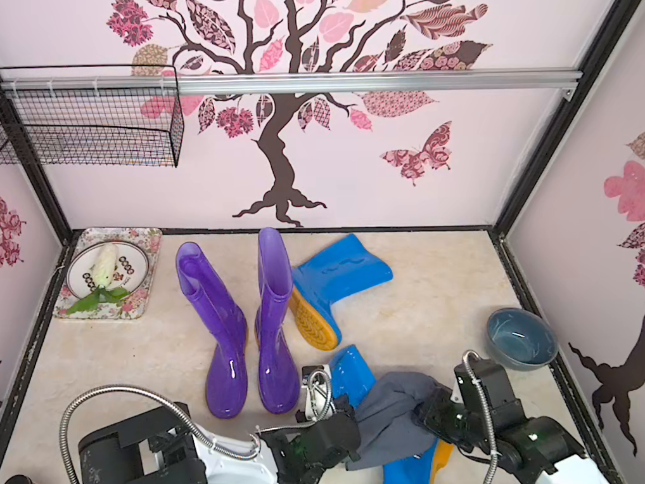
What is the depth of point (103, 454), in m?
0.470
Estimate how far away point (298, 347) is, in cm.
101.4
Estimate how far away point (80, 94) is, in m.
0.930
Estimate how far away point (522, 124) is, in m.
1.072
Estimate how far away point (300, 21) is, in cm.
87.1
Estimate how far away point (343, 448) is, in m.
0.635
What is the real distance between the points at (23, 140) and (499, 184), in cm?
116.8
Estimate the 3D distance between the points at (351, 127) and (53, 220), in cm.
77.9
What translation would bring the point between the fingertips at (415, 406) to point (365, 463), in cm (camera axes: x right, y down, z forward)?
-9.8, 8.4, -4.3
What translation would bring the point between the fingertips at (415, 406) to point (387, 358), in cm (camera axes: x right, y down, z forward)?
-1.0, -6.0, 15.5
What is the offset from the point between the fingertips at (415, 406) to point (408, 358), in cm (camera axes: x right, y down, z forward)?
3.7, -5.9, 15.9
